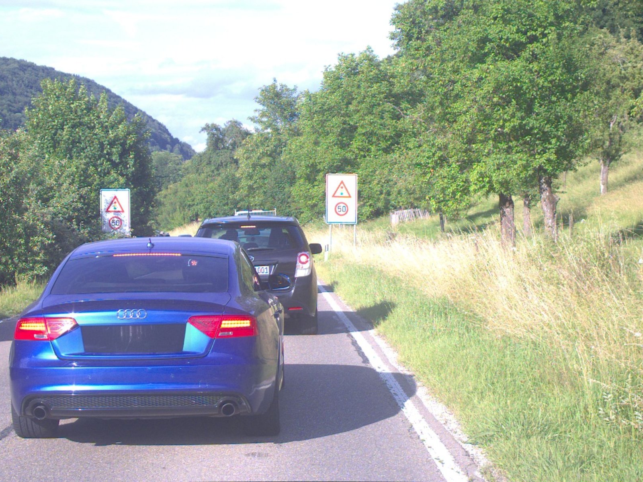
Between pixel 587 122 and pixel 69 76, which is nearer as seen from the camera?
pixel 587 122

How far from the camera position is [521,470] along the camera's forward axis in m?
8.31

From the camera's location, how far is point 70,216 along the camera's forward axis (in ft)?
183

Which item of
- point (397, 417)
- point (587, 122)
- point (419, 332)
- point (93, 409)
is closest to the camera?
point (93, 409)

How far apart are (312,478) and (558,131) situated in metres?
20.7

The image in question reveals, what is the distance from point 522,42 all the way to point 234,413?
69.2ft

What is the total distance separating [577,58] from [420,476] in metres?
20.8

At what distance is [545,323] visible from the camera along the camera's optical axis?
14.2 meters

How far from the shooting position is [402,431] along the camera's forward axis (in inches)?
393

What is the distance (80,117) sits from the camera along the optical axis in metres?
63.1

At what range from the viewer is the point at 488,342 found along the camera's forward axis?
15500mm

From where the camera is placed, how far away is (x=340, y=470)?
8.44 metres

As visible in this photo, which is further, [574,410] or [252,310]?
[574,410]

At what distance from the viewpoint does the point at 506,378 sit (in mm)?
11695

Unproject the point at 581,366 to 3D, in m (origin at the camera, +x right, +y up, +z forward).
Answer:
(2.03, -0.97, 10.80)

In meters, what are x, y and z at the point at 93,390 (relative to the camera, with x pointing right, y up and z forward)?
(-1.39, -0.91, 8.41)

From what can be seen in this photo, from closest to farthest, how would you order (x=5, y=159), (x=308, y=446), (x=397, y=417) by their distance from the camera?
(x=308, y=446) → (x=397, y=417) → (x=5, y=159)

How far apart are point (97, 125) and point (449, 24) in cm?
3209

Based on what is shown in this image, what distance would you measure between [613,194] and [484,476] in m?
60.4

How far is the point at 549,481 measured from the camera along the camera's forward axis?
24.9ft

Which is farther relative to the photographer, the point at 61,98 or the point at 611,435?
the point at 61,98

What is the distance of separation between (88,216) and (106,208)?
12.2 ft

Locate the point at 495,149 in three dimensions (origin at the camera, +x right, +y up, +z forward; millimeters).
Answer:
(3693, 1926, 29275)
